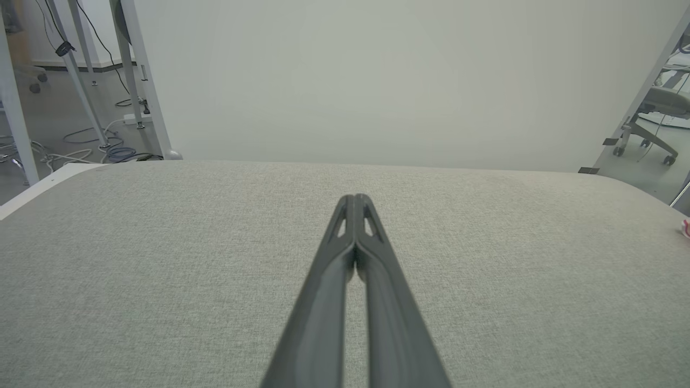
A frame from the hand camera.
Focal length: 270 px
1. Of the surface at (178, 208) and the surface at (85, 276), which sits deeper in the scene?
the surface at (178, 208)
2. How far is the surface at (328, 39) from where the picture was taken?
557 mm
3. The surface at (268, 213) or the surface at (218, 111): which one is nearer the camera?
the surface at (268, 213)
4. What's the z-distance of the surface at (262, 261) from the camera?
258 mm
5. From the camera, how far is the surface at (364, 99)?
629 mm
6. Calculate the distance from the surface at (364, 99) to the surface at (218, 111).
360 mm
